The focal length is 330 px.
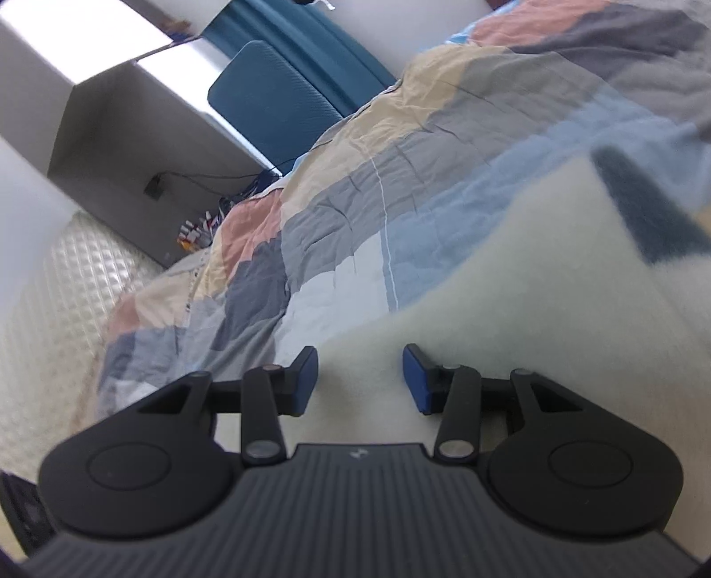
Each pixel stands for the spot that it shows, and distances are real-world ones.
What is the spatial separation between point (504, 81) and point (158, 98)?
4.457 feet

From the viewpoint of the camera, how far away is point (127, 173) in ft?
3.92

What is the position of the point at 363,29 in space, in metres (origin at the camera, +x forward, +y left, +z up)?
(1.579, -0.019, 1.473)

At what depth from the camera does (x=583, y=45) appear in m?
0.20

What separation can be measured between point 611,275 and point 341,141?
19.76 inches

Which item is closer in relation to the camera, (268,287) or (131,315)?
(268,287)

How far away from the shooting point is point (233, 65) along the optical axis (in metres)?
1.03

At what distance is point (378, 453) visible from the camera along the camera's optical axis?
56mm

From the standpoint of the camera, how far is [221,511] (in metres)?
0.04

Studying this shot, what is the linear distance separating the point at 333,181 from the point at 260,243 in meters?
0.16

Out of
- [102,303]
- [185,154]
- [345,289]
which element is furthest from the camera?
[185,154]

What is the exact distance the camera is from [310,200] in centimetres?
48.3

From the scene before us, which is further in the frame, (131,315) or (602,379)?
(131,315)

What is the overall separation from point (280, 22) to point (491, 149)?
1.86m

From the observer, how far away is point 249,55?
3.293ft

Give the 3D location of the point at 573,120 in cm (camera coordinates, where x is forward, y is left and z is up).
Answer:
(19.1, -16.1, 11.7)

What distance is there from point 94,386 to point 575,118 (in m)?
1.21

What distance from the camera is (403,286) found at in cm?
24.6

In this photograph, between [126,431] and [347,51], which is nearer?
[126,431]

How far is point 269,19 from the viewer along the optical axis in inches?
55.90

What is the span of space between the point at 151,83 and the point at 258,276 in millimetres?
1173

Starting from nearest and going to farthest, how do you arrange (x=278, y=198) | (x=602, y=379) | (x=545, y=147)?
(x=602, y=379), (x=545, y=147), (x=278, y=198)

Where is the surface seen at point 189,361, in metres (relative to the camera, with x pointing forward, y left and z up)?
(0.487, 0.286, -0.144)
